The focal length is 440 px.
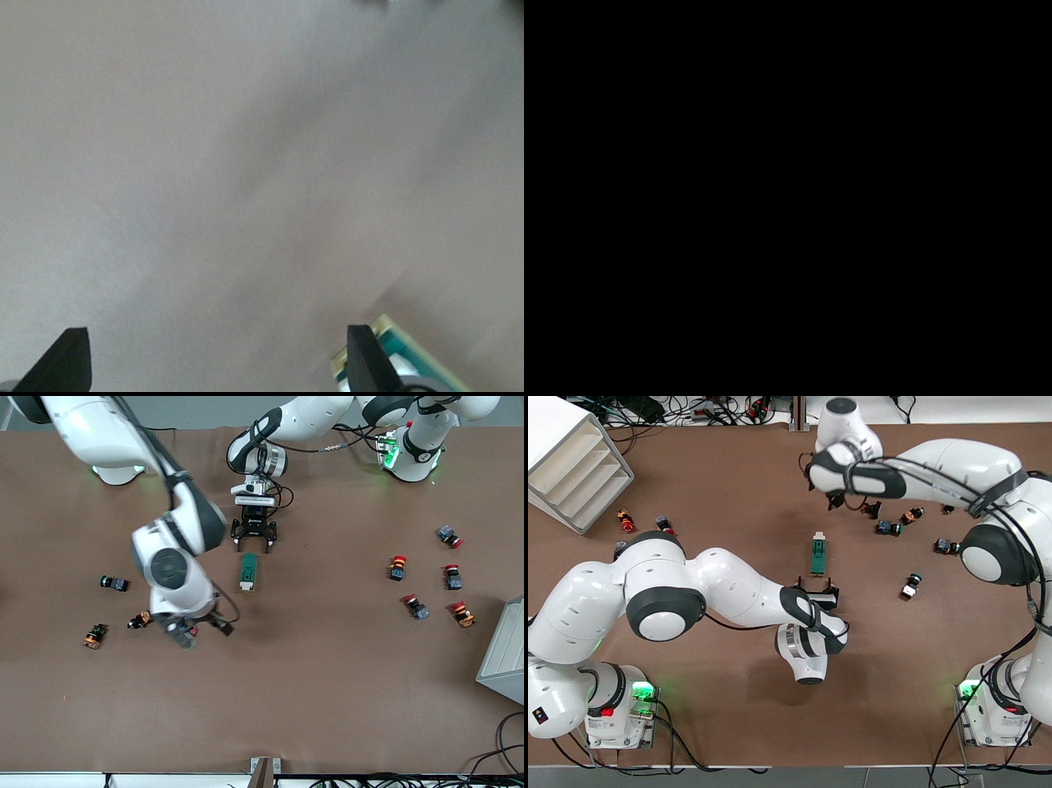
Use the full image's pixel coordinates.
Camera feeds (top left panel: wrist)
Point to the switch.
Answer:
(397, 364)

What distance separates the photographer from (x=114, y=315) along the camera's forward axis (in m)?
0.269

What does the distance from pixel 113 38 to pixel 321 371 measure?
0.231 metres

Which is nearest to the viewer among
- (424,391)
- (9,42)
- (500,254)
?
(424,391)

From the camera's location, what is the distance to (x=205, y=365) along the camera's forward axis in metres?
0.275

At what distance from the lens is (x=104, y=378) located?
27.8cm

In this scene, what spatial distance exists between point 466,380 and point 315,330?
9.8cm

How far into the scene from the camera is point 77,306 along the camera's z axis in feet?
0.880

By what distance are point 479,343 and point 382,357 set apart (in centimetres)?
17.7

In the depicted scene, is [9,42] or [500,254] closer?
[9,42]

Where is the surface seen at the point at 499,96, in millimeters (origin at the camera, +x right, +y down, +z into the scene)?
(128, -54, 236)

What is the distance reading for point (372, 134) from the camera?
0.795ft

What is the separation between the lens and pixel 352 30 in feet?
0.754

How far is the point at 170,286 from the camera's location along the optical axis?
0.867 ft

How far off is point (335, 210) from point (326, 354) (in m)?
0.091

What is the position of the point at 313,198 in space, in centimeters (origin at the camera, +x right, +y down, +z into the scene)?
(2.9, 0.1, 25.1)

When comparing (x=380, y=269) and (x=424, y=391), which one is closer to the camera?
(x=424, y=391)

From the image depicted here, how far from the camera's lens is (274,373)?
276 mm
